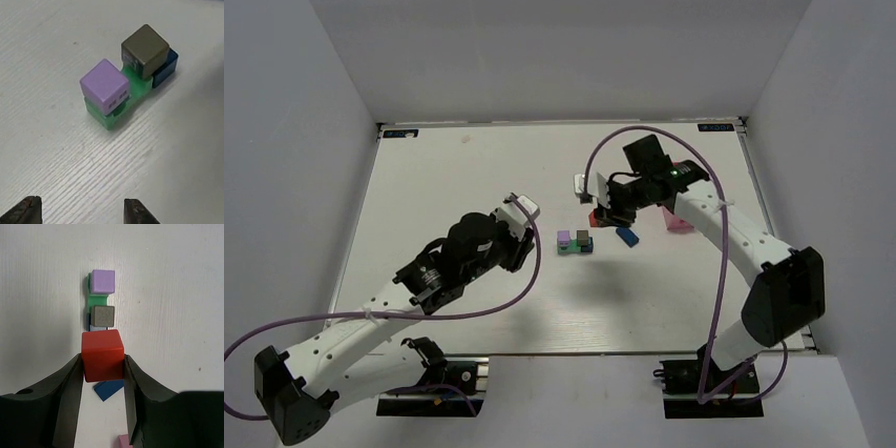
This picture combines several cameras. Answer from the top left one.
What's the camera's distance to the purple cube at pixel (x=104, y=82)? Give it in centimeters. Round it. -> Estimated at 31 cm.
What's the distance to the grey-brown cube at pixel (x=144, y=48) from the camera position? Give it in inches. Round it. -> 12 in or so.
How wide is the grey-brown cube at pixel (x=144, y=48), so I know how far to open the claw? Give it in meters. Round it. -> 0.04 m, roughly.
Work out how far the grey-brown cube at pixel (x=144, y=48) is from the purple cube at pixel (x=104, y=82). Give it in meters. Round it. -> Roughly 0.04 m in a straight line.
